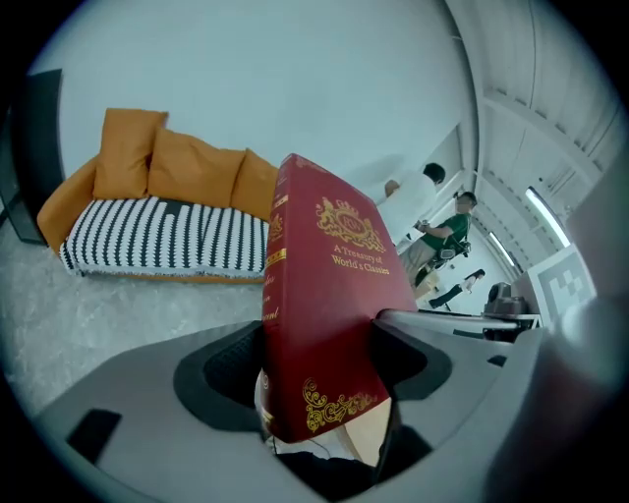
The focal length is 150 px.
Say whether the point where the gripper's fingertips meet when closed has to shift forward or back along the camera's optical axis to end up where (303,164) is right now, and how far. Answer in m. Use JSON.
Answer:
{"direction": "forward", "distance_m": 0.029}

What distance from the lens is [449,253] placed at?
1277 mm

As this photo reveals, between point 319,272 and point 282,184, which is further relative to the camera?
point 282,184

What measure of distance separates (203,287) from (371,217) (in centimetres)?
107.0

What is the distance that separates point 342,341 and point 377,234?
11.1cm

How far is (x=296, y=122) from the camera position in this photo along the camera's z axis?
0.784m

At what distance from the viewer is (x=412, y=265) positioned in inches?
62.84

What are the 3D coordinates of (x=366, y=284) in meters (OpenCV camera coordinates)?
(0.038, 0.027, 0.110)

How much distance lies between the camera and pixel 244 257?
723 millimetres

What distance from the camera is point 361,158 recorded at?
116.9cm

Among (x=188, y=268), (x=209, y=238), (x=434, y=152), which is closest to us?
(x=188, y=268)

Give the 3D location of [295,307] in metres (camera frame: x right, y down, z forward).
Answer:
(-0.011, 0.030, 0.075)

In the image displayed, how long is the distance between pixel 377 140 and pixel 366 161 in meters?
0.213

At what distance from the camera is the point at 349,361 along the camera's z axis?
0.076m

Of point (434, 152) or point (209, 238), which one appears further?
point (434, 152)

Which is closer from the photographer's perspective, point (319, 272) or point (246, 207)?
point (319, 272)

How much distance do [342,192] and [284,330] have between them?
13.8cm

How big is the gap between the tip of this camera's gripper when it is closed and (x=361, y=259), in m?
0.055

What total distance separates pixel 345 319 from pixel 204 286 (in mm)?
1067

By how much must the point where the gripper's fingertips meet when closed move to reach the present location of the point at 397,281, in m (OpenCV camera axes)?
(0.070, -0.023, 0.021)

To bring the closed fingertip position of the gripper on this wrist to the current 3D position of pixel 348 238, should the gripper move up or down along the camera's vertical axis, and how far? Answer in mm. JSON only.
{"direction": "up", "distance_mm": 64}

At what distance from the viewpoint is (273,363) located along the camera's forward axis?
2.43 inches

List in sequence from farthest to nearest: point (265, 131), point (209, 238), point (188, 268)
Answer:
point (265, 131) > point (209, 238) > point (188, 268)

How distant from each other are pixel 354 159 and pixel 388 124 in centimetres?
44.1

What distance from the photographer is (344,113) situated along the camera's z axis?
81.9cm

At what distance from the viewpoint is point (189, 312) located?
681 millimetres

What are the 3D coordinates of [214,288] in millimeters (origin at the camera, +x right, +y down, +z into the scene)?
(-678, 254, 862)
